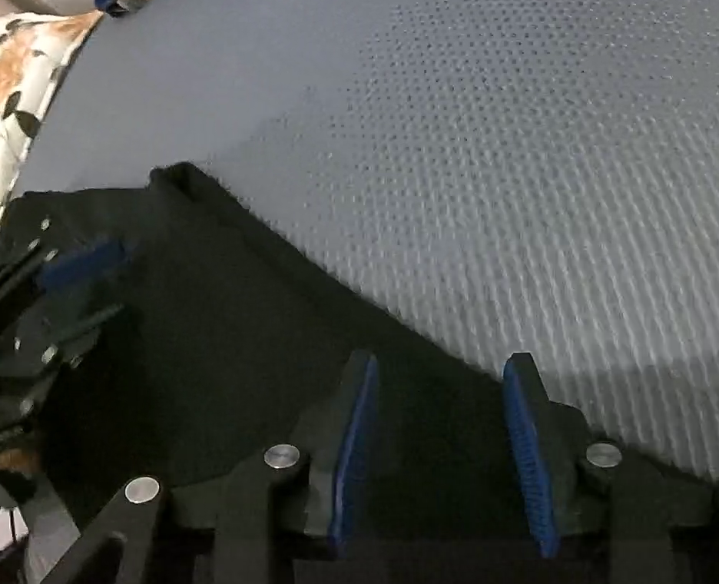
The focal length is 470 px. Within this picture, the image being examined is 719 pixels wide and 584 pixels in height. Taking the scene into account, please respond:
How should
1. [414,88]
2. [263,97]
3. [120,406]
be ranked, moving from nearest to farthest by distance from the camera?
[414,88]
[120,406]
[263,97]

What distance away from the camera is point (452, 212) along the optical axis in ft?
0.573

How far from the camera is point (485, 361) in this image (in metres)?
0.154

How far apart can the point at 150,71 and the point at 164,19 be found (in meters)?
0.087

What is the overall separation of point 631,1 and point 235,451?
0.256 metres

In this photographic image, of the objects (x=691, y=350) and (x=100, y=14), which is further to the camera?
(x=100, y=14)

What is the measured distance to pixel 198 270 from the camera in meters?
0.229

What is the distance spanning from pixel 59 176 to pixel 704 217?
58.1 centimetres

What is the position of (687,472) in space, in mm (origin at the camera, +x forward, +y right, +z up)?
(109, 94, -57)

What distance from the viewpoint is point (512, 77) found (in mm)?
174

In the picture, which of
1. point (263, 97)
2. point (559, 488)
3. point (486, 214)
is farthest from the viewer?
point (263, 97)

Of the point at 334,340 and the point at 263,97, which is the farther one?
the point at 263,97

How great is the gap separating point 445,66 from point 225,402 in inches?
7.01

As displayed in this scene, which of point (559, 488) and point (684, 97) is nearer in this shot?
point (559, 488)

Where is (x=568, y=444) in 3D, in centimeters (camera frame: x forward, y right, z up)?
(8.3, 3.9, -3.1)

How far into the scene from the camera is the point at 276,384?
0.187 metres

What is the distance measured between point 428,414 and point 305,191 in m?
0.120

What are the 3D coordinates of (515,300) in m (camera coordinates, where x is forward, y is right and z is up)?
(0.153, 0.052, -0.003)

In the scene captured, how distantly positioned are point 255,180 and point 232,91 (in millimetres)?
87

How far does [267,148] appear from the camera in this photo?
0.245 metres

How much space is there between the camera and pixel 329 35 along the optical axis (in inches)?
9.70

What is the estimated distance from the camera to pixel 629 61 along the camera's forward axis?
0.147 meters

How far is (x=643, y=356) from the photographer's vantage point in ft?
0.412
